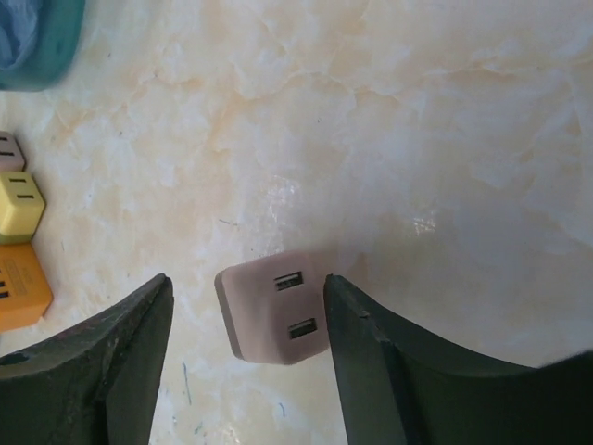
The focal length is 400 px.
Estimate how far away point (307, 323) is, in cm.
15.0
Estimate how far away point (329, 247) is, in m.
0.174
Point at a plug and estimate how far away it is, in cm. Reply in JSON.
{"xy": [269, 289], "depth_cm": 14.6}
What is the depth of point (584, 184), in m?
0.121
